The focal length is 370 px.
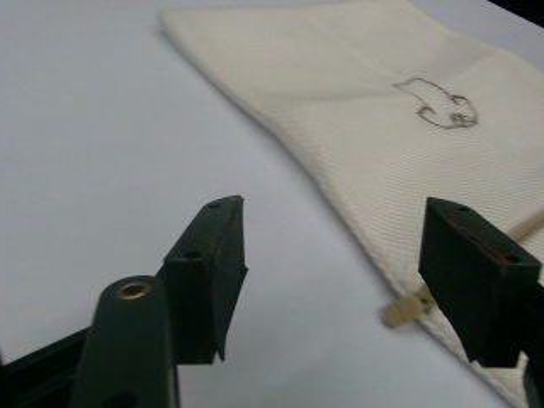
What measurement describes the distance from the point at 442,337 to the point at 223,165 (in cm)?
14.1

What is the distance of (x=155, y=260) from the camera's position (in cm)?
16.7

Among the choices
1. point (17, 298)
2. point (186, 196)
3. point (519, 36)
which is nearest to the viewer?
point (17, 298)

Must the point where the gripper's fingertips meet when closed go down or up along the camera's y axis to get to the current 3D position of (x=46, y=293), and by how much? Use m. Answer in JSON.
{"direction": "down", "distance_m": 0.028}

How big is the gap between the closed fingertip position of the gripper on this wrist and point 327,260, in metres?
0.069

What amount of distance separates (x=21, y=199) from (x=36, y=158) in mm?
28

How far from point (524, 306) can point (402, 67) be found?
30.2 cm

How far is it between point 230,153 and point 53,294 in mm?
113

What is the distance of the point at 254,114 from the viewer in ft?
0.808

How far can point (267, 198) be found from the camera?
0.200 meters

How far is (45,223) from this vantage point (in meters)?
0.172

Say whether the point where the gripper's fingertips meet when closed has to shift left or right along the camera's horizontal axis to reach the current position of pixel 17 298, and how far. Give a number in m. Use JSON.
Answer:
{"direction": "left", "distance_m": 0.115}

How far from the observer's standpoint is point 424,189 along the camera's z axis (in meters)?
0.218

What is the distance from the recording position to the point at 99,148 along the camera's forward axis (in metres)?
0.207

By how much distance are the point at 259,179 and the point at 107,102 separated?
108 millimetres

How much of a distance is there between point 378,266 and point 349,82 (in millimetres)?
169

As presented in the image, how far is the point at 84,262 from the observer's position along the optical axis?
16.1cm

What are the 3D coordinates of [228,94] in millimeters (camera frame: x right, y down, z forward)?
(-29, -76, 257)

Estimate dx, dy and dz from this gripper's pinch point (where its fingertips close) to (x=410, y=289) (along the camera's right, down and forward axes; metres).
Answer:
(0.048, 0.033, 0.058)

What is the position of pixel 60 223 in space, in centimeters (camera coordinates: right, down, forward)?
(-9.5, 0.9, 17.3)

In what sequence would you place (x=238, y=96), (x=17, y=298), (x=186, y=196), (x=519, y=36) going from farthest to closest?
(x=519, y=36) > (x=238, y=96) > (x=186, y=196) > (x=17, y=298)

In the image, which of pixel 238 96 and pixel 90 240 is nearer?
pixel 90 240

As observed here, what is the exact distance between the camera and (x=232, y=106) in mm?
249

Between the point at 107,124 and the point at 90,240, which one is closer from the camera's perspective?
the point at 90,240

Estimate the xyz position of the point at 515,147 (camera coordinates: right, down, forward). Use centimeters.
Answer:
(18.5, -4.3, 26.5)

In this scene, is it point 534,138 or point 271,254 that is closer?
point 271,254

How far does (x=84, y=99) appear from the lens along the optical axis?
0.232 meters
